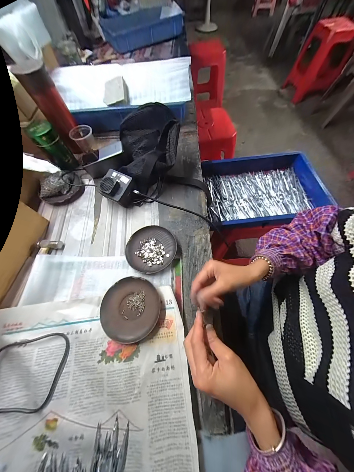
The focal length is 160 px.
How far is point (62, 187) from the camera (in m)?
0.42
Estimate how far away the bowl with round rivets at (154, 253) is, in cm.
37.2
